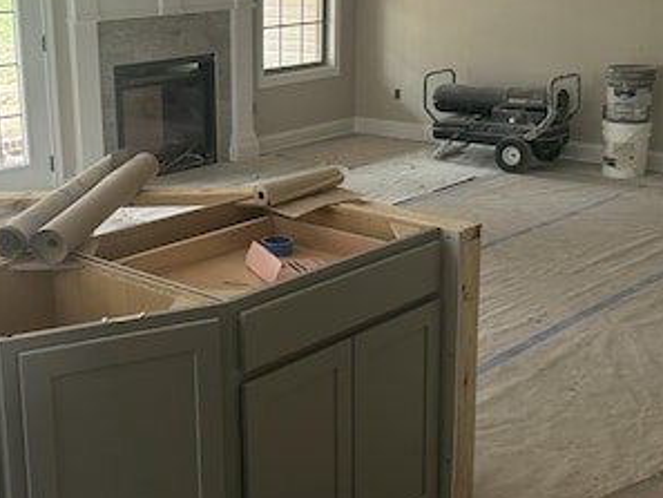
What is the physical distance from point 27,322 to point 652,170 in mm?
6139

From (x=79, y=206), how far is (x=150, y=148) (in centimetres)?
487

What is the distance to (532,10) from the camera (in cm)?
781

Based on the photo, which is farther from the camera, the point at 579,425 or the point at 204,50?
the point at 204,50

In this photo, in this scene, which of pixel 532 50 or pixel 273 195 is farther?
pixel 532 50

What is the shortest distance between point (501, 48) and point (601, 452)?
17.0 feet

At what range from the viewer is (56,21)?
6196 mm

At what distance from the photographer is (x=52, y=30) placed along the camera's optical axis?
20.2 ft

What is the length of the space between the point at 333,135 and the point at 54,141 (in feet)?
10.2

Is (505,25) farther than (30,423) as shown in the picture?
Yes

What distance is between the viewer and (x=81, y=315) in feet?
7.75

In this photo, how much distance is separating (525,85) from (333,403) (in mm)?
6123

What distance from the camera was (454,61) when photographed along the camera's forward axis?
8.31 m

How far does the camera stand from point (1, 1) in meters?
5.86

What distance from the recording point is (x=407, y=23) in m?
8.49

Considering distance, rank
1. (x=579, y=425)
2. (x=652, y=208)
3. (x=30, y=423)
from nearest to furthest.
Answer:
(x=30, y=423), (x=579, y=425), (x=652, y=208)

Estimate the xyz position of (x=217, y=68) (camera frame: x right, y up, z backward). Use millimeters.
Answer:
(-910, 1445, -7473)

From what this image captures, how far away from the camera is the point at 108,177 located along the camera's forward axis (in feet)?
8.58

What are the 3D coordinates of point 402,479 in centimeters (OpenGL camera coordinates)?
(18, -61, -263)

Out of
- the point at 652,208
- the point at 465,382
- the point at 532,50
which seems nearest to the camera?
the point at 465,382

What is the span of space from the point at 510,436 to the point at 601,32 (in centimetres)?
486

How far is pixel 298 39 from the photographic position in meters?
8.41

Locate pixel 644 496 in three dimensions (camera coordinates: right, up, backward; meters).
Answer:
(0.96, -0.77, -3.19)
